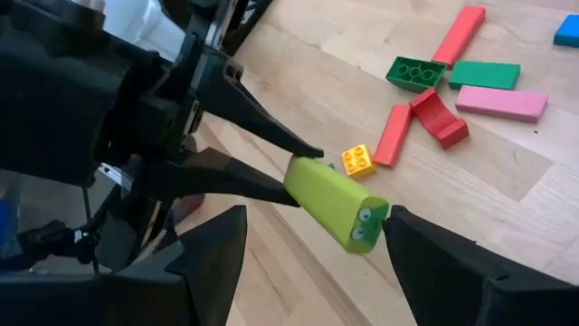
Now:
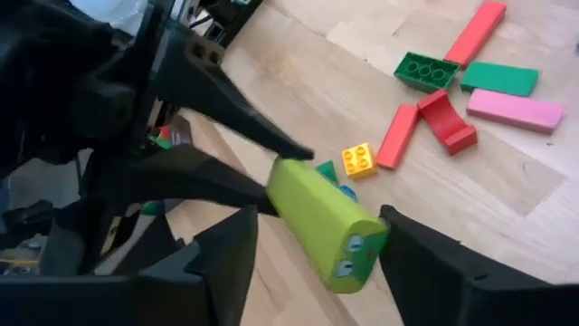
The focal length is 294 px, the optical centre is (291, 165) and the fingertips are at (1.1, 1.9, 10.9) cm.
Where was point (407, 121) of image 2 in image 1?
[401, 120]
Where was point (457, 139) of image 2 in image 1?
[448, 132]
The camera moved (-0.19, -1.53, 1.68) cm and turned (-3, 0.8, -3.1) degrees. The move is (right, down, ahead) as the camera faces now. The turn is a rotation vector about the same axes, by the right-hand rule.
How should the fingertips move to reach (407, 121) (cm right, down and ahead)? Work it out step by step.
Same point in image 1: (401, 120)
Lens distortion: small
Without the rotation = (401, 120) rotated by (3, -0.8, 3.1) degrees = (400, 110)
Parallax in y = 110 - 121 = -11 px
Pixels from centre = 110 - 165 = -55 px
Depth = (focal length × move down - pixels from centre × move ahead) / parallax = (294 × (-1.53) - (-55) × 1.68) / (-11) = (-449.82 - (-92.4)) / (-11) = -357.42 / (-11) = 32.5 cm
Right of the camera = (x - centre x) × depth / focal length = (407 - 291) × 32.5 / 294 = 12.8 cm
Down from the camera = (y - centre y) × depth / focal length = (121 - 165) × 32.5 / 294 = -4.9 cm
From the fingertips = (right, down, depth) - fingertips = (12.8, -4.9, 32.5) - (1.1, 1.9, 10.9) = (11.7, -6.8, 21.6) cm
Between the fingers? no
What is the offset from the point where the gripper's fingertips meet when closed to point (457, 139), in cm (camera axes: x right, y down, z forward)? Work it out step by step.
Same point in image 1: (448, 132)
Lens distortion: small
Without the rotation = (448, 132) rotated by (3, -0.8, 3.1) degrees = (446, 125)
Parallax in y = 125 - 139 = -14 px
Pixels from centre = 125 - 165 = -40 px
Depth = (focal length × move down - pixels from centre × move ahead) / parallax = (294 × (-1.53) - (-40) × 1.68) / (-14) = (-449.82 - (-67.2)) / (-14) = -382.62 / (-14) = 27.3 cm
Right of the camera = (x - centre x) × depth / focal length = (457 - 291) × 27.3 / 294 = 15.4 cm
Down from the camera = (y - centre y) × depth / focal length = (139 - 165) × 27.3 / 294 = -2.4 cm
From the fingertips = (right, down, depth) - fingertips = (15.4, -2.4, 27.3) - (1.1, 1.9, 10.9) = (14.3, -4.3, 16.4) cm
Between the fingers? no
